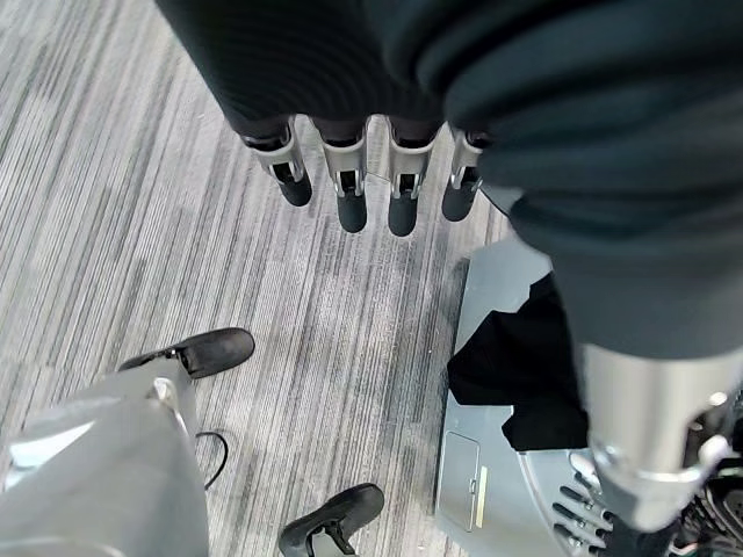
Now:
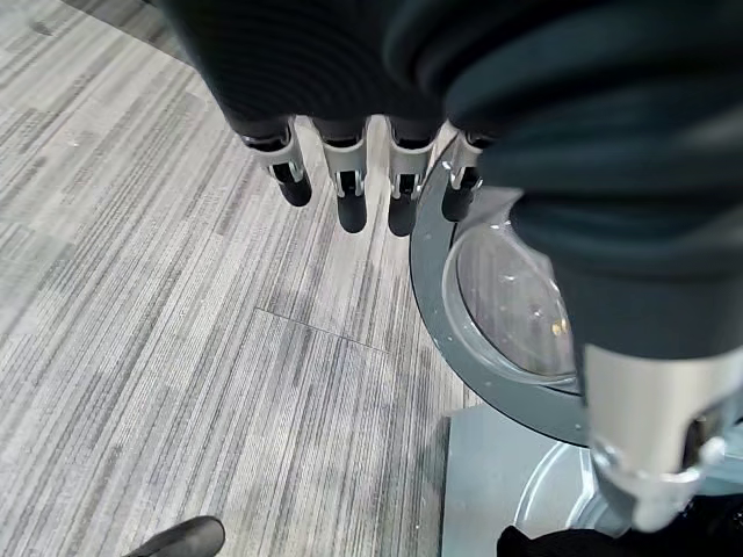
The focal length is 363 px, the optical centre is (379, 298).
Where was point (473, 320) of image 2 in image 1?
hidden
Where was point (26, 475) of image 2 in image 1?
[58, 281]
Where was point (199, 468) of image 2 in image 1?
[224, 286]
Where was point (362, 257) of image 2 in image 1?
hidden
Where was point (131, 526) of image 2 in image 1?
[168, 329]
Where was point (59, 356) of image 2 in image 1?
[65, 169]
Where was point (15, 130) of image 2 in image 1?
out of view
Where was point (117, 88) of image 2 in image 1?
out of view
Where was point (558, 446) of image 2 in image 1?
hidden
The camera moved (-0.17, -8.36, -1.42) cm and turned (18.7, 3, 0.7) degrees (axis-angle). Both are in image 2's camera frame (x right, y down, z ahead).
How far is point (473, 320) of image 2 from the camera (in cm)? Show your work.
In image 1: hidden, so can't triangulate
Depth ≈ 47.4 cm
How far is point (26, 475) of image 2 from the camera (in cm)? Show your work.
In image 1: (58, 281)
Lens distortion: small
With the camera's turn undone = (58, 281) rotated by (-18.7, -3, -0.7) degrees = (8, 409)
Shift in y = 409 - 475 = -66 px
Pixels from centre = 409 - 298 = 111 px
Depth = (focal length * move down - pixels from centre * move ahead) / shift = (363 * (-8.36) - 111 * (-1.42)) / (-66) = (-3034.68 - (-157.62)) / (-66) = -2877.06 / (-66) = 43.6 cm
